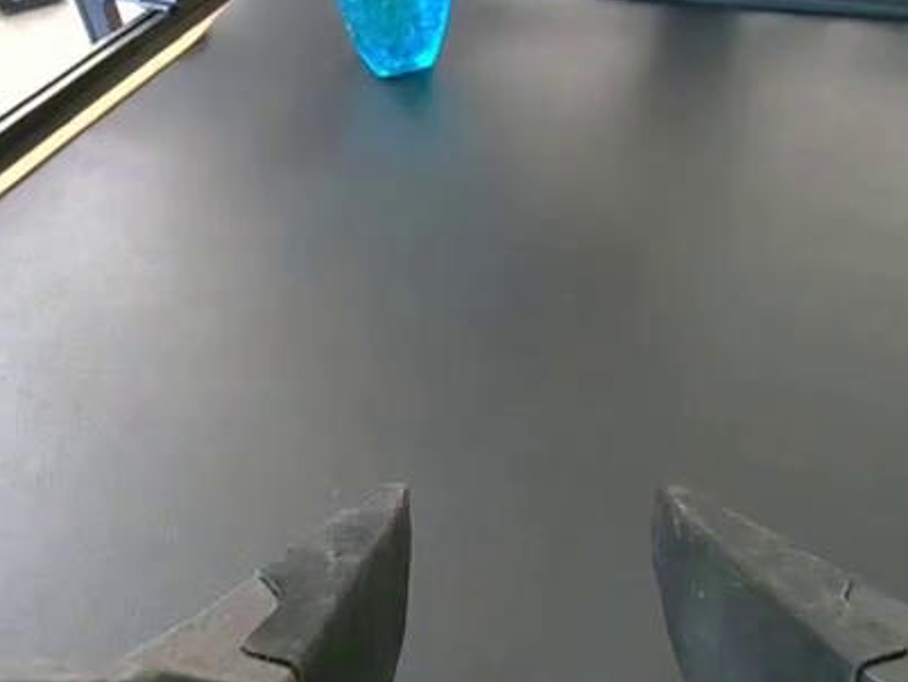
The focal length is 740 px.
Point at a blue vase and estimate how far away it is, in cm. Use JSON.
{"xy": [395, 50], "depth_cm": 48.8}
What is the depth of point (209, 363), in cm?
32.9
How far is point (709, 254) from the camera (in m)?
0.370
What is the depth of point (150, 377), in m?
0.325
